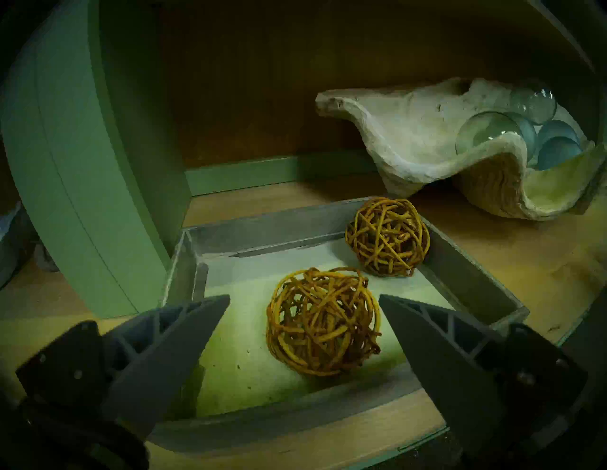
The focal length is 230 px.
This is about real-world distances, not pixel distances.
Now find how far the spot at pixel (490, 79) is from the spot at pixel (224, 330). 30.1 in
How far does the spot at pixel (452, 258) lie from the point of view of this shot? 8.4 in
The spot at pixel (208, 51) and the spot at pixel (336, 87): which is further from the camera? the spot at pixel (336, 87)
